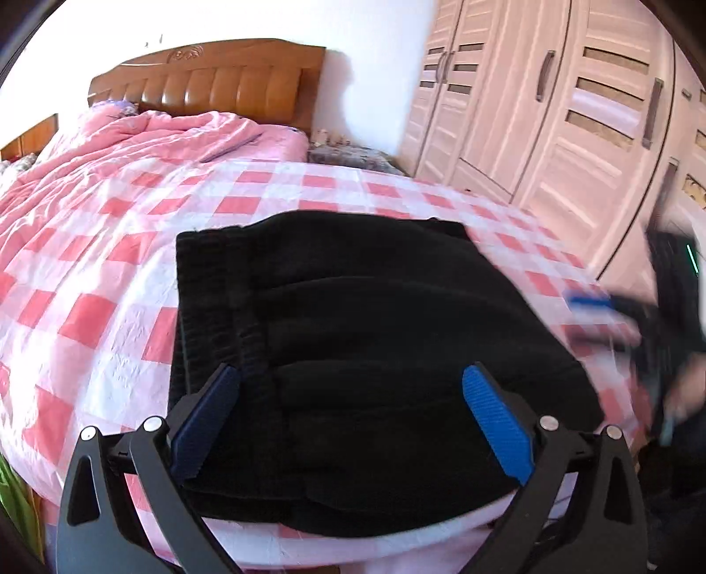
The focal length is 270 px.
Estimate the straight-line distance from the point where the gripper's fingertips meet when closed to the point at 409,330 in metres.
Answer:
0.041

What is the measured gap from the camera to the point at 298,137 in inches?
46.49

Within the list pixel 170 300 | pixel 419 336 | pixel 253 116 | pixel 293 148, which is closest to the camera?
pixel 419 336

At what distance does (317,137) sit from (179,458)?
1766mm

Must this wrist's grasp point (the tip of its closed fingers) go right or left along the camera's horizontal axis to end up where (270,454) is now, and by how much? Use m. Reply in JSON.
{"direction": "left", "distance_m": 0.033}

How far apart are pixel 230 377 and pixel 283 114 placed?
1618mm

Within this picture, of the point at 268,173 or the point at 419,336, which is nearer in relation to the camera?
the point at 419,336

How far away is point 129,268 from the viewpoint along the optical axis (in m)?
0.214

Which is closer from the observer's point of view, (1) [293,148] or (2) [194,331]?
(2) [194,331]

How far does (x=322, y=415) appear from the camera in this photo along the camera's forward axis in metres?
0.111

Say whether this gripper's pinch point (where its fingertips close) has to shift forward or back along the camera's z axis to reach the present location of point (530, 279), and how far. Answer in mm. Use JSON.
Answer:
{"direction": "forward", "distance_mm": 222}

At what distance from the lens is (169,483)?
0.127 ft

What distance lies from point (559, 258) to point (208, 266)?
60.4 cm

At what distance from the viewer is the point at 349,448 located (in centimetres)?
10.3

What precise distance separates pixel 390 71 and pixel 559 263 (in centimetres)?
160.1

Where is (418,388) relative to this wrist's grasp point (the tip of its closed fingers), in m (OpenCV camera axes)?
(0.033, 0.014, -0.003)

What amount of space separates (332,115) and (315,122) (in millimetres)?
119

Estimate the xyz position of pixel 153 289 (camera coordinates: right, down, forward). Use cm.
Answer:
(-18.6, -0.1, 20.5)

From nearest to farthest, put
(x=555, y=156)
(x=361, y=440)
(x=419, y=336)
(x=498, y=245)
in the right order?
(x=361, y=440) < (x=419, y=336) < (x=498, y=245) < (x=555, y=156)

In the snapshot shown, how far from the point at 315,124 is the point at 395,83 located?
0.595 metres

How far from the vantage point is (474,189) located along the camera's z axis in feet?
3.022

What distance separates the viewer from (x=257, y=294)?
141 mm

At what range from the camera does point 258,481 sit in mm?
83

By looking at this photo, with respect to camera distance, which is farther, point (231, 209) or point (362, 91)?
point (362, 91)

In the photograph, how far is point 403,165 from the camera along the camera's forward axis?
1.587 metres

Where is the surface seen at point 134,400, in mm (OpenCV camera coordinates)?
(-152, 76, 132)

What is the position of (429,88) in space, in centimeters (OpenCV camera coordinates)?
(43.7, -115.4, 118.9)
